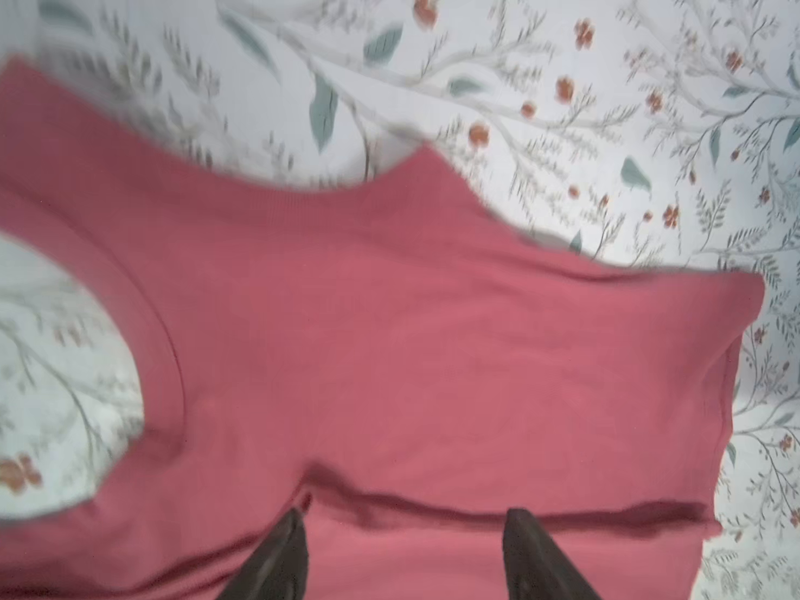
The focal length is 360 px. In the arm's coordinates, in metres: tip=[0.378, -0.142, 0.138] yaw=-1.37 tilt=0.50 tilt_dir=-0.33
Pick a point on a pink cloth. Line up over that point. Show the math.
Pink cloth: pixel (384, 360)
Going straight down, the gripper lands at: (350, 403)
Gap right in the picture ~ 0.021 m
Gap up in the picture ~ 0.023 m
Picture right, in the arm's axes = (cos(yaw), sin(yaw)) = (cos(-1.37), sin(-1.37)) = (0.199, -0.980)
Picture up, in the arm's axes = (-sin(yaw), cos(yaw)) = (0.980, 0.199)
Move = gap right * picture right + gap up * picture up = 0.021 * (0.199, -0.980) + 0.023 * (0.980, 0.199) = (0.027, -0.016) m
New position = tip + move = (0.378, -0.142) + (0.027, -0.016) = (0.405, -0.158) m
Distance to move = sqrt(0.027**2 + (-0.016)**2) = 0.031 m
Already lined up (within 0.02 m)? 0.031 >= 0.02, so no
